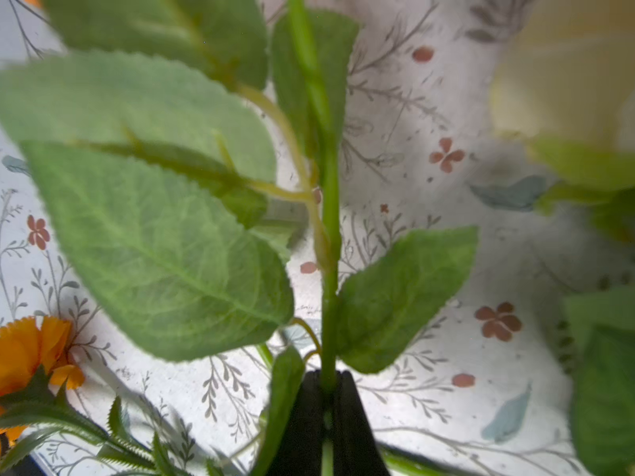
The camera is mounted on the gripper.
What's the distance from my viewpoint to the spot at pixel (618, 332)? 0.071 m.
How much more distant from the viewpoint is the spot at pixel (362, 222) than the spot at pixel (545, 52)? 0.055 m.
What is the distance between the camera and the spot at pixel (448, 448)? 0.121 m.
